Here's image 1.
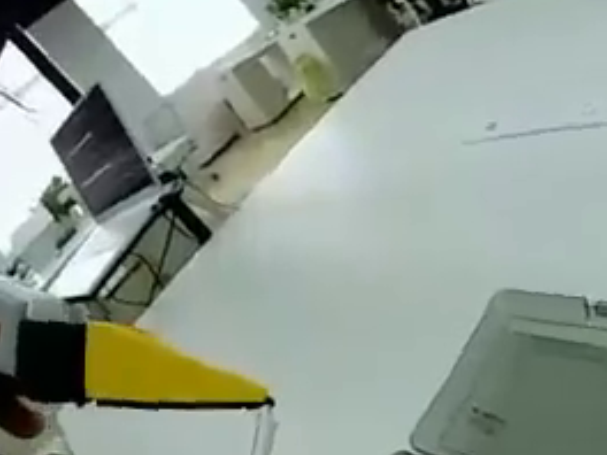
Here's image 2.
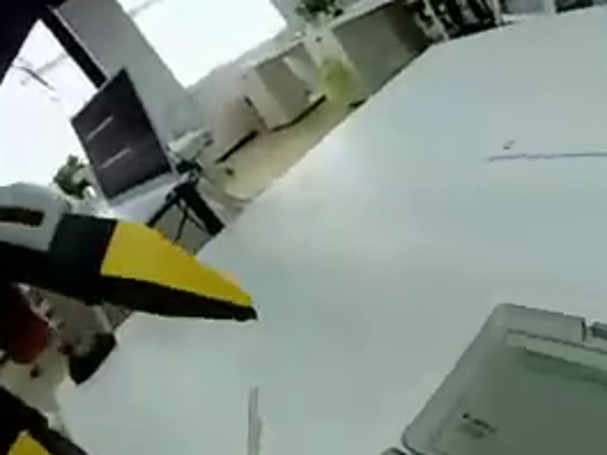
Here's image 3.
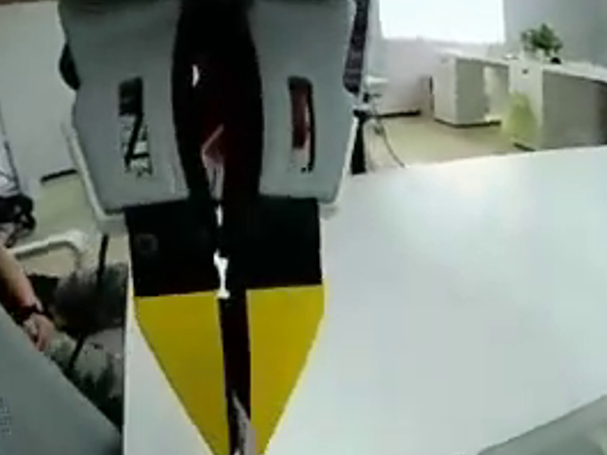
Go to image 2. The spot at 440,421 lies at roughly 26 centimeters from the camera.
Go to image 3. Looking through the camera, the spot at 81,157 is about 11 centimeters away.
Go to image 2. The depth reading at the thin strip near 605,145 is 44 centimeters.
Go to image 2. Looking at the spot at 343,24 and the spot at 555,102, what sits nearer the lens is the spot at 555,102.
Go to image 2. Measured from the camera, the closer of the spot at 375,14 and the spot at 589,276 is the spot at 589,276.
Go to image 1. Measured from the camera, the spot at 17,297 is 12 centimeters away.
